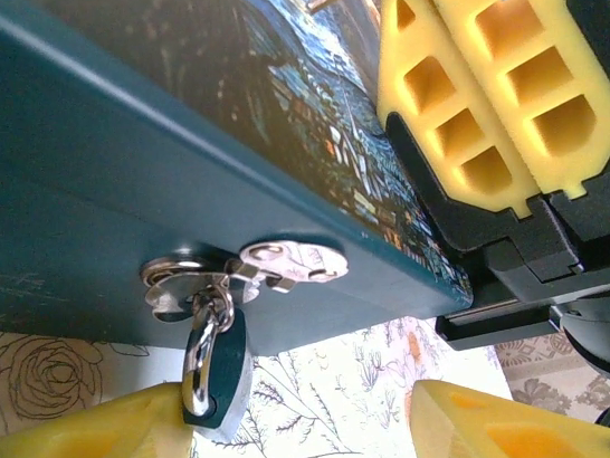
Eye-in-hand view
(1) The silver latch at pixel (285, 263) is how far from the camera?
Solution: Depth: 6.9 centimetres.
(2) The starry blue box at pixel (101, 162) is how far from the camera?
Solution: Depth: 4.5 centimetres.
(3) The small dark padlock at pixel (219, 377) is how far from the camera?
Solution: Depth: 8.4 centimetres.
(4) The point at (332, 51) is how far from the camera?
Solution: Depth: 9.3 centimetres.
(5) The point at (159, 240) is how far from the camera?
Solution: Depth: 6.8 centimetres.
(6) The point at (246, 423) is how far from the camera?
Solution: Depth: 13.6 centimetres.
